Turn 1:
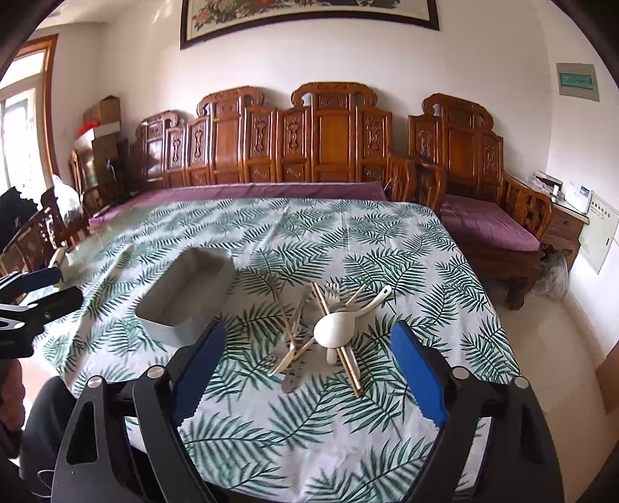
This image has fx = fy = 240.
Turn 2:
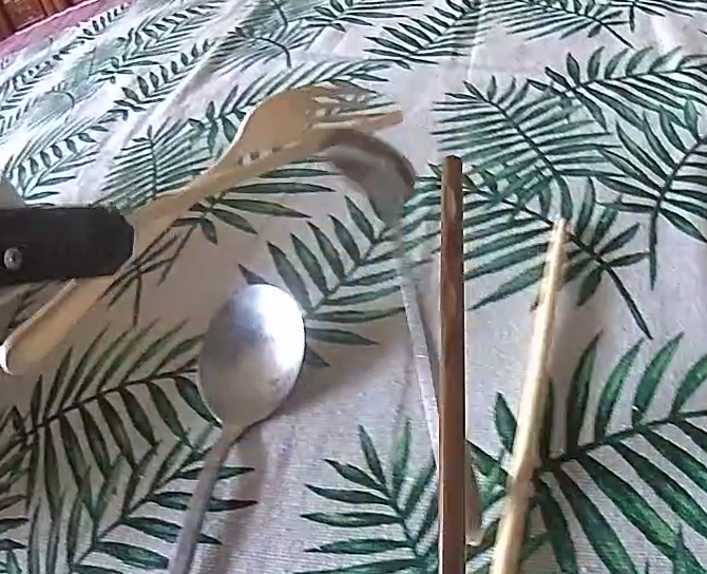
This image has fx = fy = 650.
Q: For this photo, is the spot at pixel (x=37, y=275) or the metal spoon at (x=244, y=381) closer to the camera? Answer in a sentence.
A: I'd say the spot at pixel (x=37, y=275).
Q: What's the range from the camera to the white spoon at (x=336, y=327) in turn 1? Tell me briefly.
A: Roughly 12.5 in.
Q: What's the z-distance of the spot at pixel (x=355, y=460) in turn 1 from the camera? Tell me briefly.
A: Roughly 7.4 in.
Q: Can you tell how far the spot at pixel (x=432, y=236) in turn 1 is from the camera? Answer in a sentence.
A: The camera is 23.3 in from the spot at pixel (x=432, y=236) in turn 1.
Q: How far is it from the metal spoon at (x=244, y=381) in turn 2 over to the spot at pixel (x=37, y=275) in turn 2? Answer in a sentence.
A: The distance is about 3.6 in.
